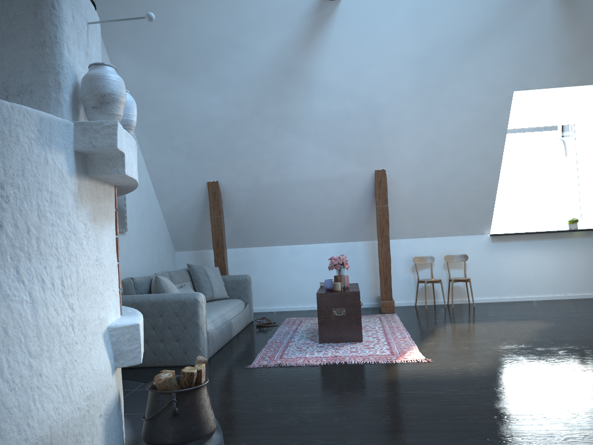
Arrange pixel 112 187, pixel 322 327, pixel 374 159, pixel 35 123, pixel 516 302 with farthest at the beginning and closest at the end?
pixel 516 302
pixel 374 159
pixel 322 327
pixel 112 187
pixel 35 123

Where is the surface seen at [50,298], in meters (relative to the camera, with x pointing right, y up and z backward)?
(-0.96, -0.30, -2.00)

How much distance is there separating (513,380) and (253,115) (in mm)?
4145

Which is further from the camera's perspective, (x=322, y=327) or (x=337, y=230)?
(x=337, y=230)

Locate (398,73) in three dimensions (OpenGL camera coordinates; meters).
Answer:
(1.16, 1.69, -5.82)

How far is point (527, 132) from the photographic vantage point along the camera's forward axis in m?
12.8

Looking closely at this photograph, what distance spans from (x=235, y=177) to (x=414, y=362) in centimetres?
366

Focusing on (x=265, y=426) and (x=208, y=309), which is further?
(x=208, y=309)

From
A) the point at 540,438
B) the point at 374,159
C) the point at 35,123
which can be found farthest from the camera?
the point at 374,159

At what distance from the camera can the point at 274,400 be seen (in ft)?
10.8

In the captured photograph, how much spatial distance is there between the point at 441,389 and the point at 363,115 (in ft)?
12.1

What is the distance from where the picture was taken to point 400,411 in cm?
297

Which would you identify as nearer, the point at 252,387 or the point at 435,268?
the point at 252,387

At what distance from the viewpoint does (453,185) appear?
6.74 metres

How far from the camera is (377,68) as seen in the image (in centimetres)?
579

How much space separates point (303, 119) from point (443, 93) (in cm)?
165

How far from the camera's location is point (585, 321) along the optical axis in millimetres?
5394

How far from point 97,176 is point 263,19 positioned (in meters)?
3.69

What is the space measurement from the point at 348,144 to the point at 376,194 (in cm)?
77

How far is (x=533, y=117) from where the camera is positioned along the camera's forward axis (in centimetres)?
739

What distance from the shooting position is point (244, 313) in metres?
6.17

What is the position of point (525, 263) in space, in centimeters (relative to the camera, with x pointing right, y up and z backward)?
(320, -57, -718)

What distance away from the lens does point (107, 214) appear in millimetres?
2630
